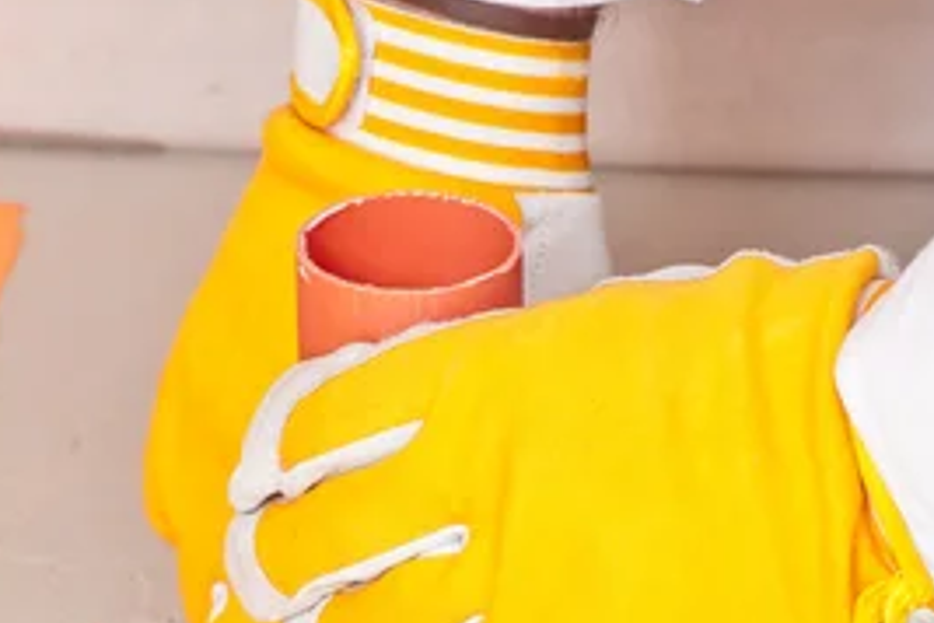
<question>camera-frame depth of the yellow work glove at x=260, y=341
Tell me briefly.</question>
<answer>1.112m, roughly.</answer>
